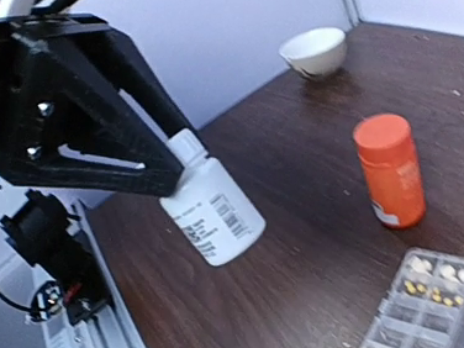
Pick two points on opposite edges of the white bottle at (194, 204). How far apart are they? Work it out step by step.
Actual span: about 3.1 cm
Edge pixels: (174, 221), (230, 176)
Span in pixels = sqrt((230 - 174)^2 + (221 - 176)^2) = 72 px
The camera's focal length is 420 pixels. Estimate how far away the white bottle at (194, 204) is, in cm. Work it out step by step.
Depth = focal length * actual span / span in pixels = 420 * 3.1 / 72 = 18.1 cm
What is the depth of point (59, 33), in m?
0.149
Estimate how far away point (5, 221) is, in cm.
44.2
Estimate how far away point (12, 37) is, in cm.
13.4
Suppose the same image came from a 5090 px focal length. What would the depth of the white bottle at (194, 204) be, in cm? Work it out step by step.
Depth = focal length * actual span / span in pixels = 5090 * 3.1 / 72 = 219.2 cm
